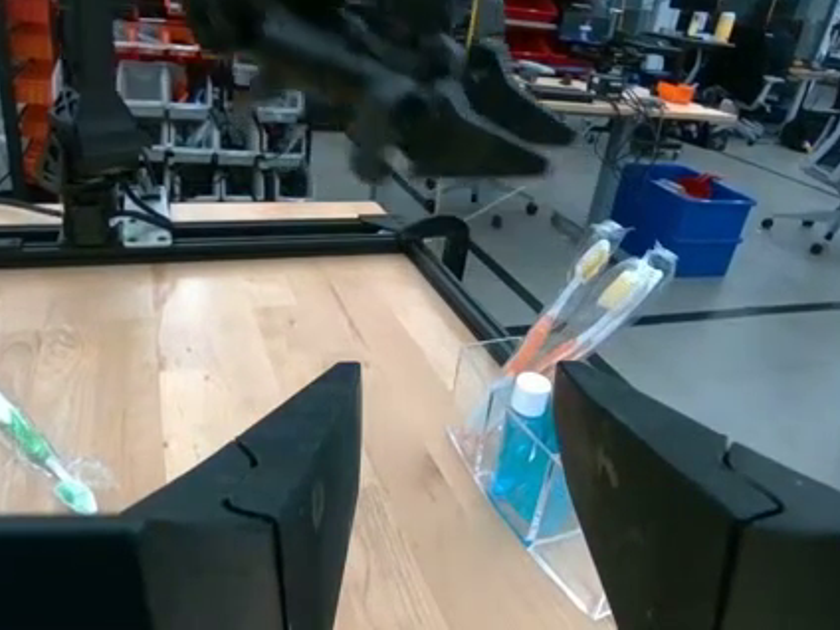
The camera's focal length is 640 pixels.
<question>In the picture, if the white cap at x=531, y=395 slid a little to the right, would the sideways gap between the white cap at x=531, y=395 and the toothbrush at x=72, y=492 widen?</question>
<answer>yes</answer>
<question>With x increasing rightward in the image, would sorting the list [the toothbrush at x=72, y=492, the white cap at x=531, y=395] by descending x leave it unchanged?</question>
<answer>no</answer>
